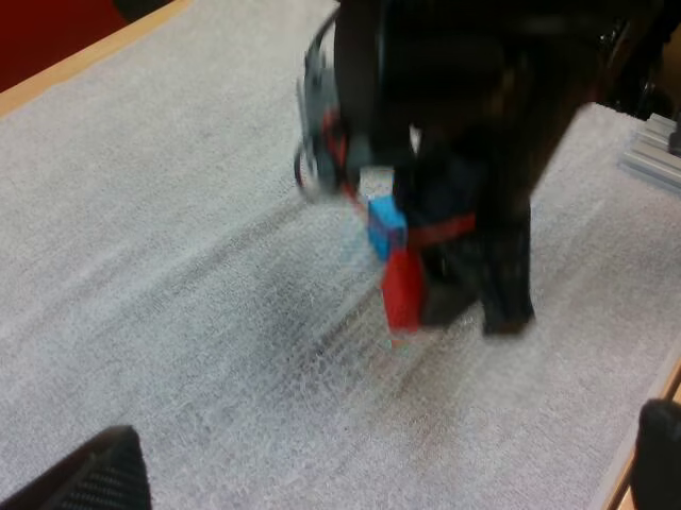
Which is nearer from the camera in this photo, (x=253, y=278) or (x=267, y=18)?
(x=253, y=278)

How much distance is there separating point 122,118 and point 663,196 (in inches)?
17.38

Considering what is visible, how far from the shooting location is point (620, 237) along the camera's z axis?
51.5 cm

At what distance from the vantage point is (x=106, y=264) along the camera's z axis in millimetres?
430

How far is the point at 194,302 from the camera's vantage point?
1.382 feet

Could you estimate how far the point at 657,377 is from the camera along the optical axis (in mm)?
447

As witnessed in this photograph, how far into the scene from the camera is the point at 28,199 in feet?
1.484

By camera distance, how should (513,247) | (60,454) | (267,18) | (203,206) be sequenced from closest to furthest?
(513,247)
(60,454)
(203,206)
(267,18)

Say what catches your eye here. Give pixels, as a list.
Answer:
- red cube (403, 290)
- blue cube (385, 225)

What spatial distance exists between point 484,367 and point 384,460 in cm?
9.5

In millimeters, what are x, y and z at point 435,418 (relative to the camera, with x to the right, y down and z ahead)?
(50, 94, 402)

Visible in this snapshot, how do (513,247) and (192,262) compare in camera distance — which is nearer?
(513,247)

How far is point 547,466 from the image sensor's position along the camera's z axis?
1.295 ft

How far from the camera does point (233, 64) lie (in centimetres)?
54.5

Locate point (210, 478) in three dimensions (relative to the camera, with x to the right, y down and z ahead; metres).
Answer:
(-0.080, 0.118, 0.361)

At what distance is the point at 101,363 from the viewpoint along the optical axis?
39.3cm

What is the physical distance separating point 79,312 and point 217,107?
7.86 inches

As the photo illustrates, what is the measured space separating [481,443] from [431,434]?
32 mm
